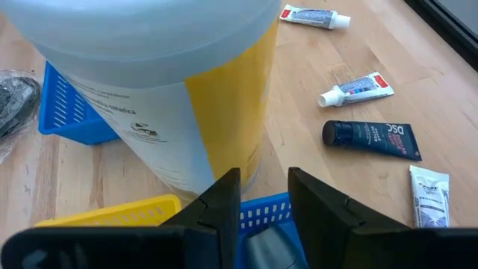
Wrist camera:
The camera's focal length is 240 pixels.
> Does the white squeeze tube at column 369, row 88 appear somewhere other than left of the photo's centre?
Yes
> Compared with the left side of the image, does the right side show less or more of the white squeeze tube at column 369, row 88?
More
